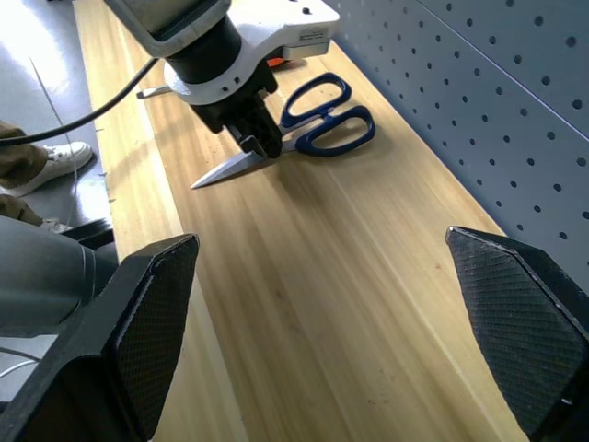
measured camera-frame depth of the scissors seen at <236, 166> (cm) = 33
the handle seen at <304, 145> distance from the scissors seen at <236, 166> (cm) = 6
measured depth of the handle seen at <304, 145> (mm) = 331
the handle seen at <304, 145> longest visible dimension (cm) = 8
